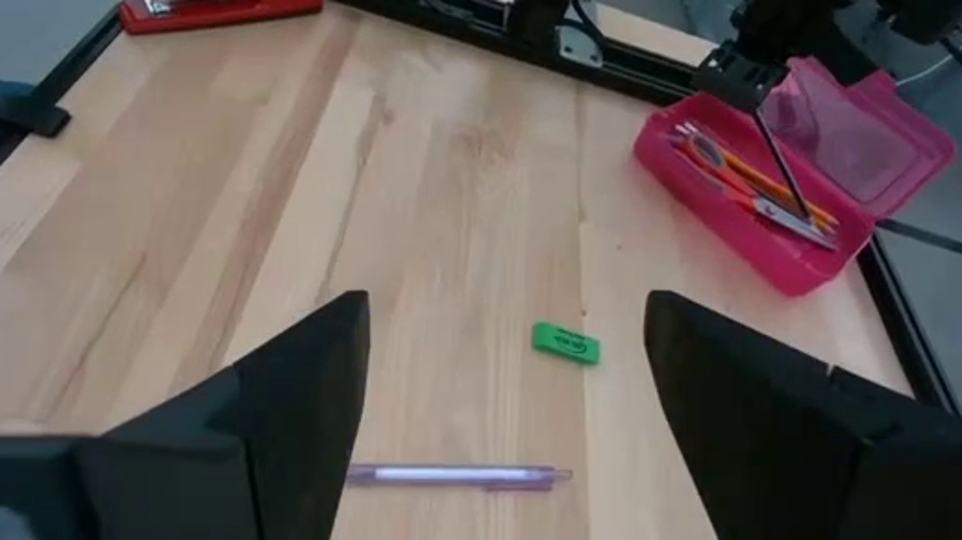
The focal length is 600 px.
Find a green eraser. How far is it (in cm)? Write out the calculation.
Position in the image: (554, 339)
Edges: (534, 332), (599, 354)
Size in the image = sqrt((599 - 534)^2 + (354 - 332)^2) = 69 px
Physical size ≈ 4.9 cm
Distance = focal length * physical size / size in the image = 600 * 4.9 / 69 = 42.6 cm
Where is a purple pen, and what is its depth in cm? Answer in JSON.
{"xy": [533, 478], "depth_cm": 35.8}
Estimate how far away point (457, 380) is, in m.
0.39
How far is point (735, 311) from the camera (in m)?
0.50
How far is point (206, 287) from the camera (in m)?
0.38
